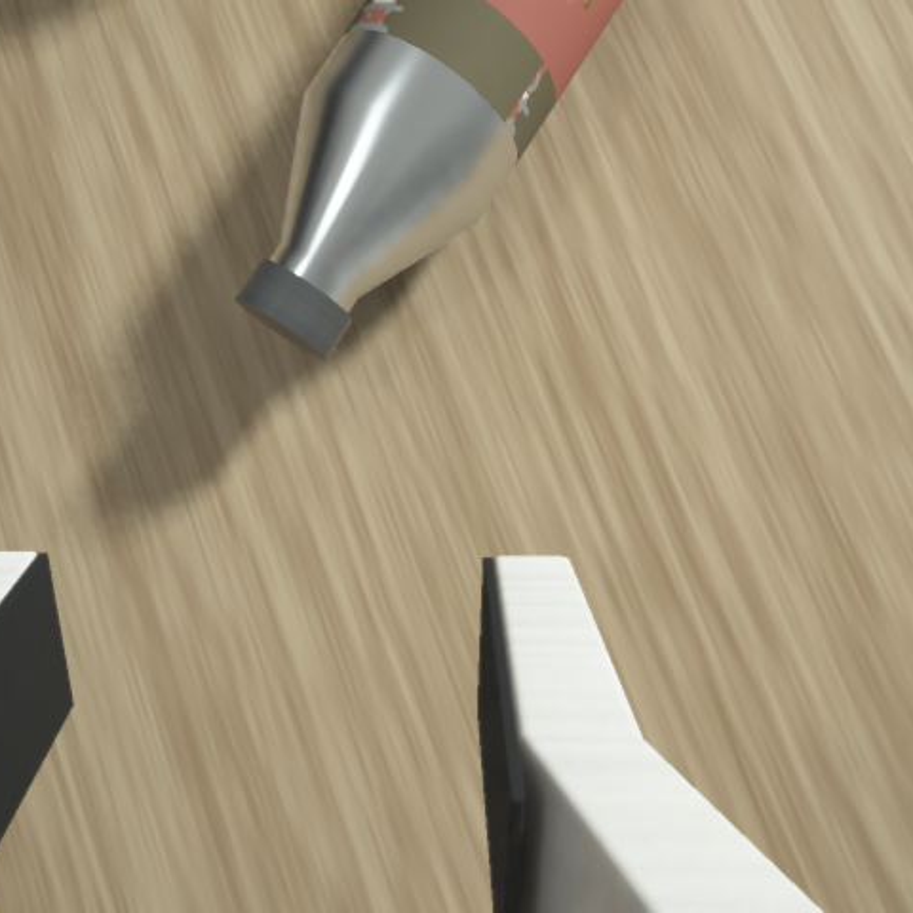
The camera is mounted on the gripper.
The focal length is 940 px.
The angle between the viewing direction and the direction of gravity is 8°.
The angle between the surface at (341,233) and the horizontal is 29°.
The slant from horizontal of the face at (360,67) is 22°.
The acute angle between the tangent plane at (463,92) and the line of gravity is 59°.
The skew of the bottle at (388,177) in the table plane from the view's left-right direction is 57°.
